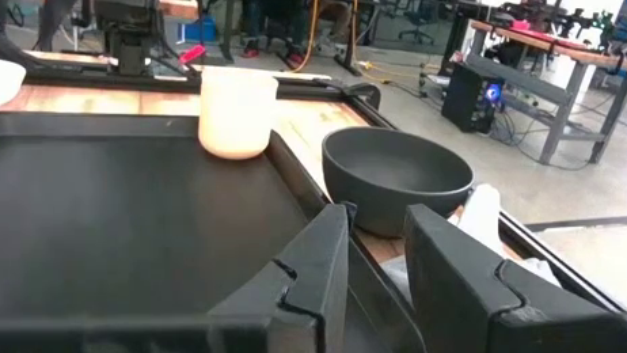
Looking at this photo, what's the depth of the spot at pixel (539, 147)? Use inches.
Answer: 137.2 inches
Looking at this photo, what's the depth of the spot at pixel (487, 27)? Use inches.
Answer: 130.0 inches
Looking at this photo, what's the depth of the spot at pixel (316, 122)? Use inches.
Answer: 27.8 inches
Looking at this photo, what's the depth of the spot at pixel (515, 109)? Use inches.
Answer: 138.8 inches
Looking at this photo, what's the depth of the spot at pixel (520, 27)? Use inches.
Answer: 128.9 inches
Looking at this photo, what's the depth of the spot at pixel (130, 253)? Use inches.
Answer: 14.2 inches
